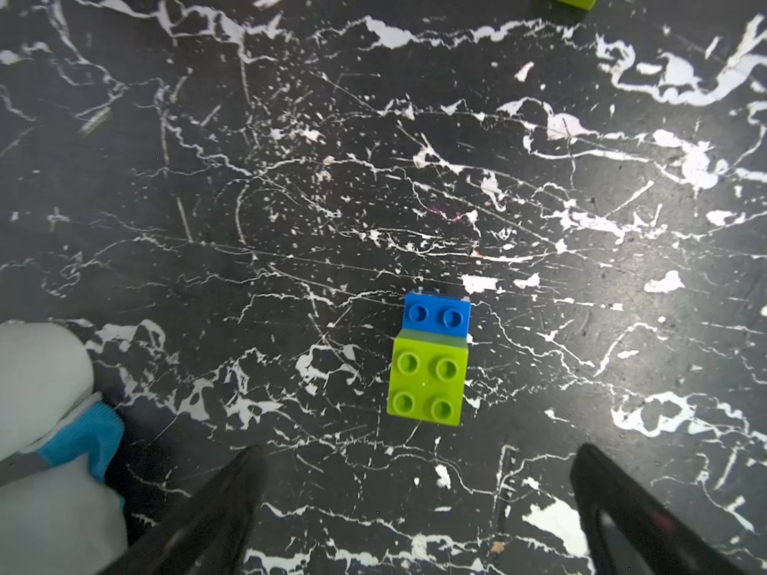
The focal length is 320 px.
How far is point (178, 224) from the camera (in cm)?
20.4
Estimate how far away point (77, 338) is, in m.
0.218
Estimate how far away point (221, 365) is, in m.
0.209
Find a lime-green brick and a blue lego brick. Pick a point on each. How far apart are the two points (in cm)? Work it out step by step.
Lime-green brick: at (430, 356), depth ≈ 13.5 cm
Blue lego brick: at (437, 314), depth ≈ 15.1 cm
Offset in the image plane ≈ 1.5 cm
Depth offset = 15.1 − 13.5 = 1.6 cm
Total distance = √(offset in the image plane² + depth offset²) = √(1.5² + 1.6²) = 2.2 cm
